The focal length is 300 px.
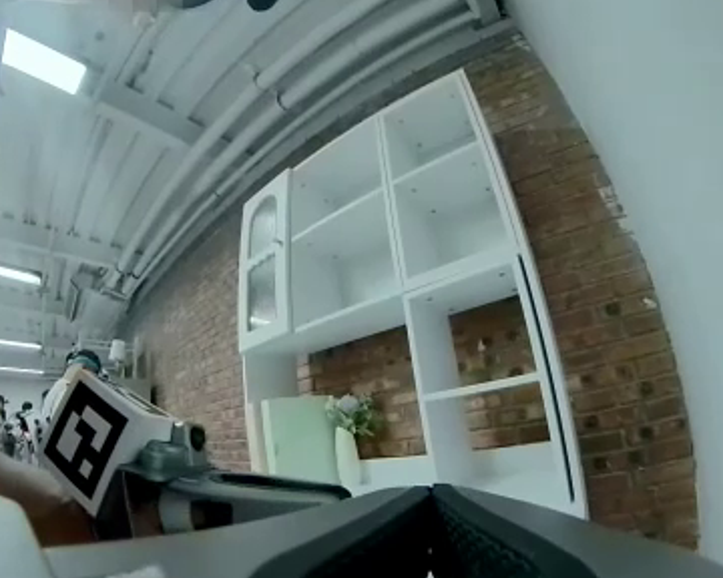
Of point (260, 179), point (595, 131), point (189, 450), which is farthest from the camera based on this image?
point (260, 179)

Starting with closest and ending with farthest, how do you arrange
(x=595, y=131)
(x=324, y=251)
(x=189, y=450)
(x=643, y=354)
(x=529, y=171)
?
(x=189, y=450) < (x=643, y=354) < (x=595, y=131) < (x=529, y=171) < (x=324, y=251)

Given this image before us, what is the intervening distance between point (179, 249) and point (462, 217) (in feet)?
8.730

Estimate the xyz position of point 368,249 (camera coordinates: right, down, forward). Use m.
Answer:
(0.024, -0.147, 1.164)

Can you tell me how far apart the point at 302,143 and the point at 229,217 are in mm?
758

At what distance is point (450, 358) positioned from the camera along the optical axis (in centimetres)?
79.0

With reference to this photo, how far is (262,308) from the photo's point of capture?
107.6 cm

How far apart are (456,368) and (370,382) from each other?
1.291ft

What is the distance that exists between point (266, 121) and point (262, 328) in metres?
1.198

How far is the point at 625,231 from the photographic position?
66.9cm

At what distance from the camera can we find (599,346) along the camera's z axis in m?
0.643

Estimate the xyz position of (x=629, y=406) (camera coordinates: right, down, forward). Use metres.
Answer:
(0.685, 0.287, 0.548)

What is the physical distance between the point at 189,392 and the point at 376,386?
170.3 cm

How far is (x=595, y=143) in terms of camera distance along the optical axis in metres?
0.748

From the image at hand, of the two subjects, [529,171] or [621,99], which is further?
[529,171]

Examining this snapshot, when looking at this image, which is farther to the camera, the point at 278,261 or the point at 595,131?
the point at 278,261

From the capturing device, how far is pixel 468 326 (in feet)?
2.960

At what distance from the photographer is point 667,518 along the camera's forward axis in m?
0.382

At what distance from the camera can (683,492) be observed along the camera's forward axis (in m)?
0.379

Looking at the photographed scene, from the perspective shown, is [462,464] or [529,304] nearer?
[529,304]

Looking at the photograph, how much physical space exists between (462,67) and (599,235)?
3.408ft

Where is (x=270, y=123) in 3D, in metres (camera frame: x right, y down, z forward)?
(-0.519, -0.902, 1.637)

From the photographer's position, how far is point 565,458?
1.326 feet
